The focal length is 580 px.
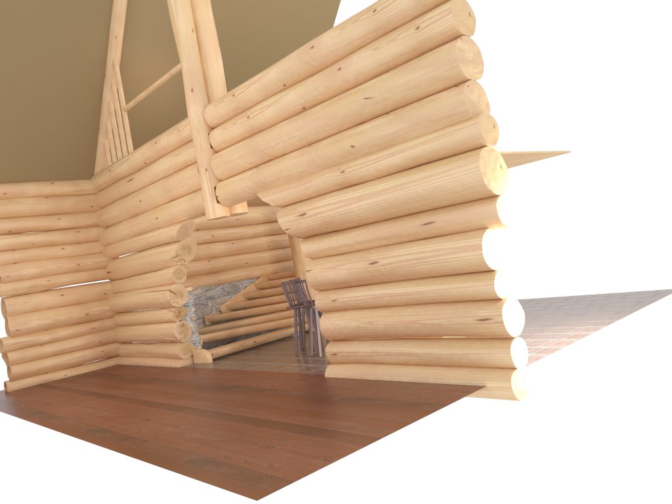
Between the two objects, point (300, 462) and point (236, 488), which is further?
point (300, 462)

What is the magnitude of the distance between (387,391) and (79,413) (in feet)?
15.6

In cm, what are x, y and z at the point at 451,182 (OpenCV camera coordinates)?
(122, -73, 615)

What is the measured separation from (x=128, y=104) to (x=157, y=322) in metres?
4.57

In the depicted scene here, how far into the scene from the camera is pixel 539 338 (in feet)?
26.6

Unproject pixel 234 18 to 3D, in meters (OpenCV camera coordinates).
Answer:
(-2.40, -5.53, 13.80)

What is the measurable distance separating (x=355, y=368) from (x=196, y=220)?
274 inches

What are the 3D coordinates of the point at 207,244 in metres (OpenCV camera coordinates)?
(-2.99, -0.18, 13.54)

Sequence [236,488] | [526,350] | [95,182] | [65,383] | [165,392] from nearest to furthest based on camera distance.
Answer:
[236,488]
[526,350]
[165,392]
[65,383]
[95,182]

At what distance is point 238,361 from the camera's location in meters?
10.8

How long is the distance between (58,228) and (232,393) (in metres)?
7.46

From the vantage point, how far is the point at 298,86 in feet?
26.1

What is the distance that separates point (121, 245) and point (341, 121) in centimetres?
751

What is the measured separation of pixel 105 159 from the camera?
13.5 metres

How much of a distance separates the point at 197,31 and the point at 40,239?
6.05m

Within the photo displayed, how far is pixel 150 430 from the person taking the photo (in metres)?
6.74

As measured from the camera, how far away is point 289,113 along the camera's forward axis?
325 inches

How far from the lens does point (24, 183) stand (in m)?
12.7

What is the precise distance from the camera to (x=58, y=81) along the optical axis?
12070mm

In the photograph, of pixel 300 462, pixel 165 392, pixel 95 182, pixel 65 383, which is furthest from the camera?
pixel 95 182

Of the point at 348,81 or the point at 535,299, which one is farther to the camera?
the point at 535,299

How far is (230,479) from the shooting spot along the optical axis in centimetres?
466
